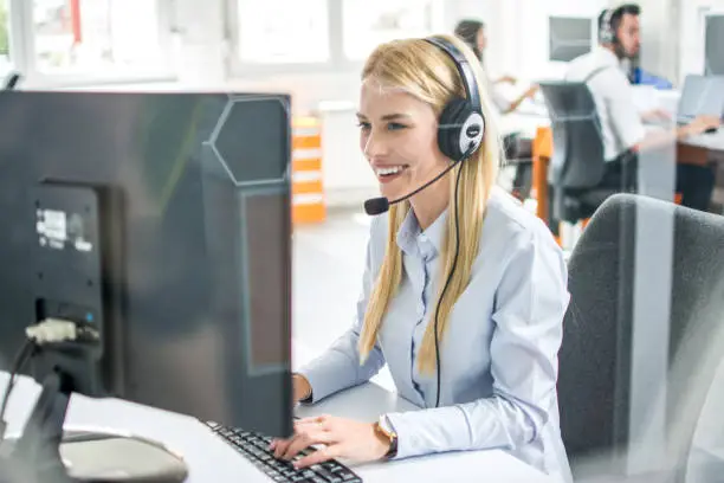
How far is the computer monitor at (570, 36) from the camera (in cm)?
354.7
